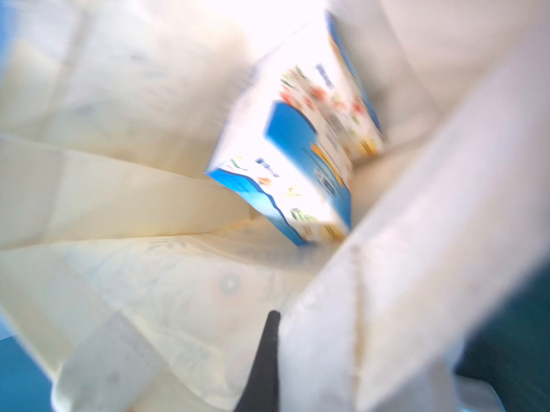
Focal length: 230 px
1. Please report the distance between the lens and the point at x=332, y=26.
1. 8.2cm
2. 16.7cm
2. 16.7cm
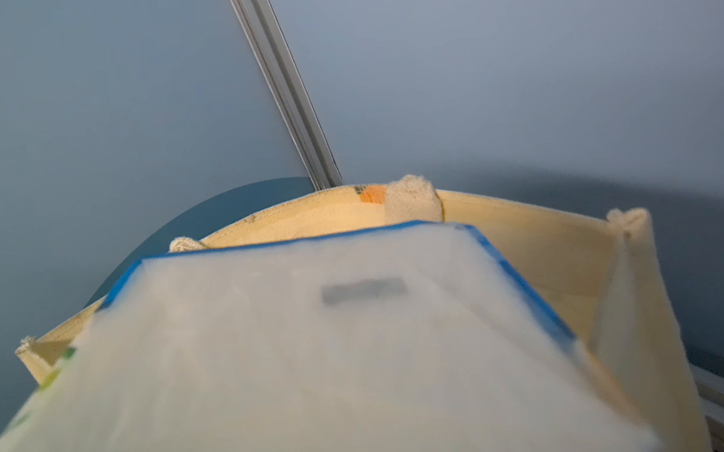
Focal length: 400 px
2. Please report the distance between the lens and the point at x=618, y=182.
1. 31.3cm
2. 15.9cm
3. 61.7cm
1. 31.3cm
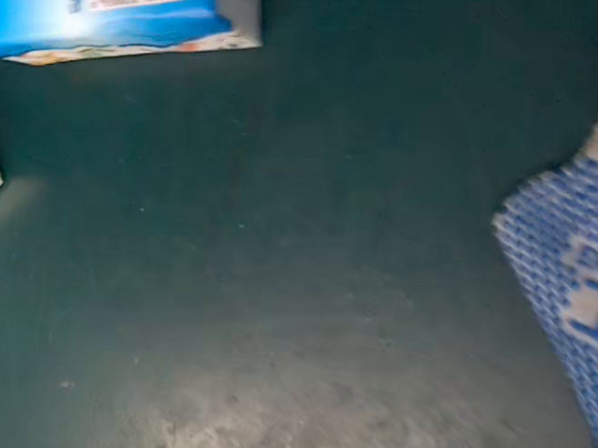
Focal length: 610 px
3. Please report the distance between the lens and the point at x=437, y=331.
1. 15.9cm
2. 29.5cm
2. 29.5cm
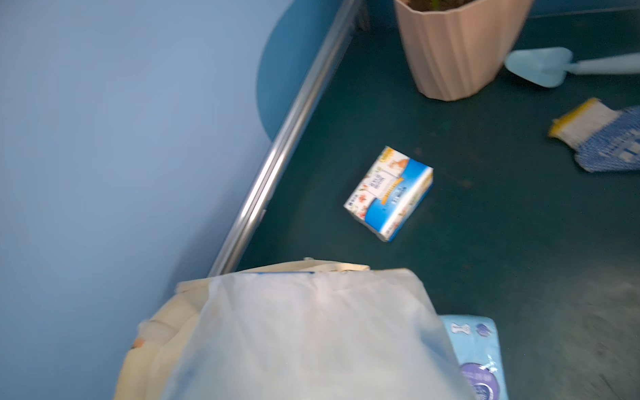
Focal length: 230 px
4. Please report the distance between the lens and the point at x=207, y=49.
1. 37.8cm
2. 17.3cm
1. 37.8cm
